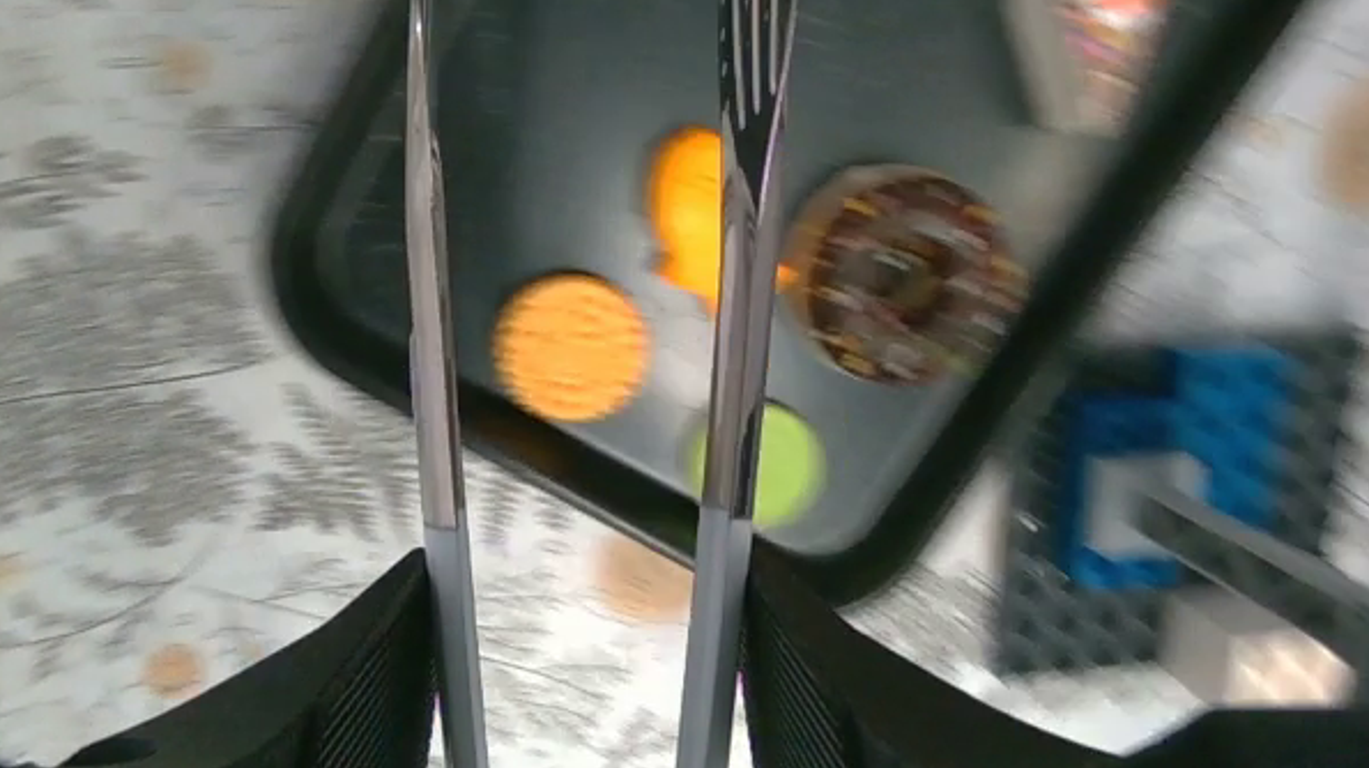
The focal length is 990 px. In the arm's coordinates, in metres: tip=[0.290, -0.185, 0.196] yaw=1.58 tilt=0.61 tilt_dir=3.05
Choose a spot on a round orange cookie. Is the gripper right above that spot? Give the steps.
Round orange cookie: at (574, 343)
Spot straight below the gripper: (566, 349)
Gap right in the image ≈ 0.002 m
Gap up in the image ≈ 0.002 m
Image right, in the arm's axes = (cos(yaw), sin(yaw)) = (cos(1.58), sin(1.58)) = (-0.009, 1.000)
Image up, in the arm's axes = (-sin(yaw), cos(yaw)) = (-1.000, -0.009)
Move = gap right · image right + gap up · image up = 0.002 · (-0.009, 1.000) + 0.002 · (-1.000, -0.009) = (-0.002, 0.002) m
New position = tip + move = (0.290, -0.185) + (-0.002, 0.002) = (0.288, -0.183) m
Length of the move = √((-0.002)² + 0.002²) = 0.003 m
Lined up (within 0.02 m)? 0.003 < 0.02, so yes
